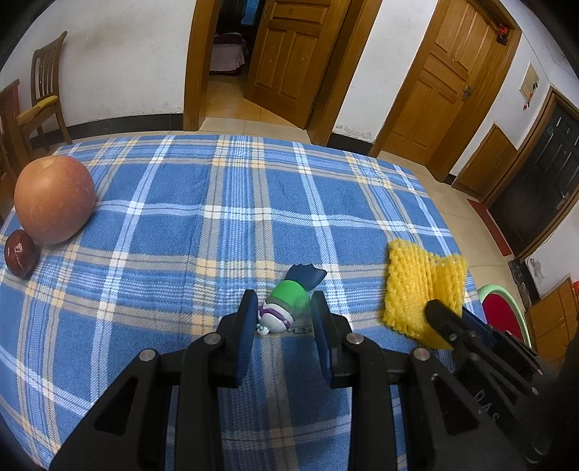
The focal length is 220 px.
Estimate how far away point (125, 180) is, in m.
0.16
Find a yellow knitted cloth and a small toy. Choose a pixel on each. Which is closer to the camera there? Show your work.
Yellow knitted cloth: pixel (437, 275), depth ~ 14.2 cm
Small toy: pixel (288, 300), depth ~ 11.1 cm
Comparison: 11.1 < 14.2
Answer: small toy
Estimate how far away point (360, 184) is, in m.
0.23
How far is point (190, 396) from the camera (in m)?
0.05
